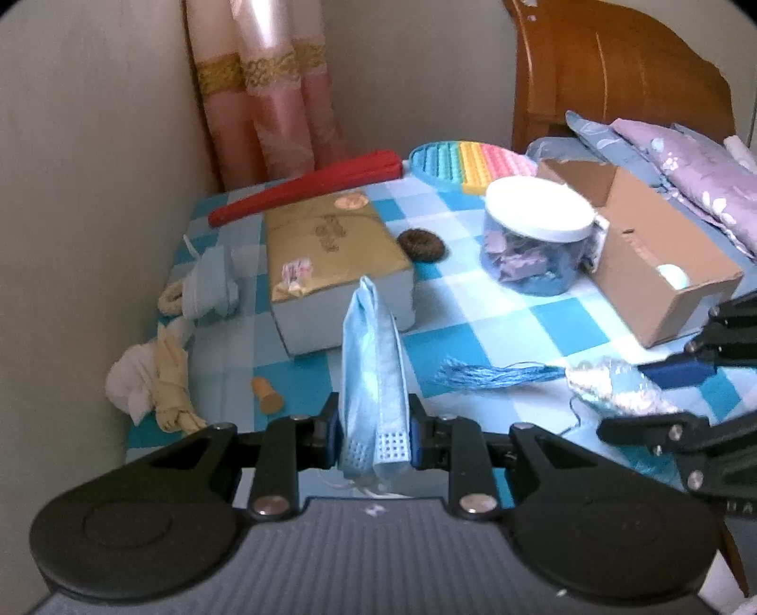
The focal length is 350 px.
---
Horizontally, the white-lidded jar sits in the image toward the right.
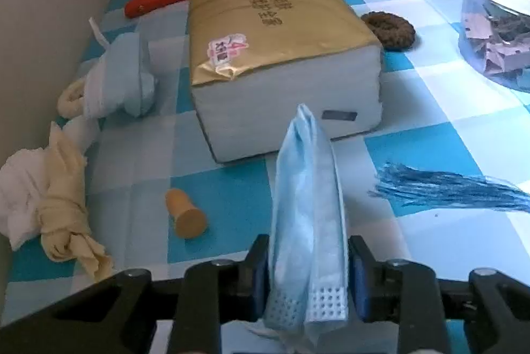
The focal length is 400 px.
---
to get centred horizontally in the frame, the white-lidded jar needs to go left.
